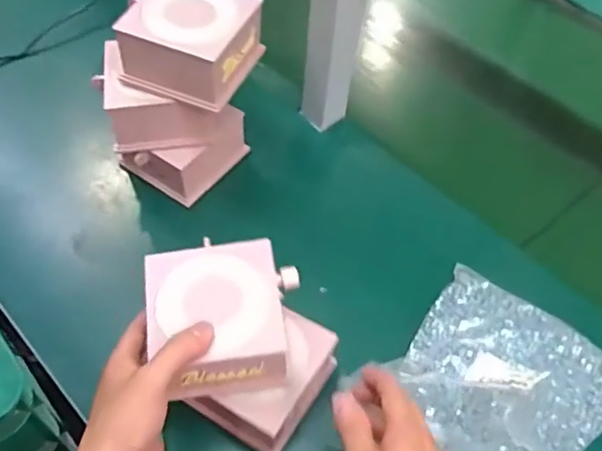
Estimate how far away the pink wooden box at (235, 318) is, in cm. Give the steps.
Opposite edges: (206, 241), (206, 395)
Real span ≈ 12.5 cm
Span in the image = 395 - 241 = 154 px
Focal length ≈ 580 px
Distance = focal length × real span / span in the image = 580 × 12.5 / 154 = 47.1 cm
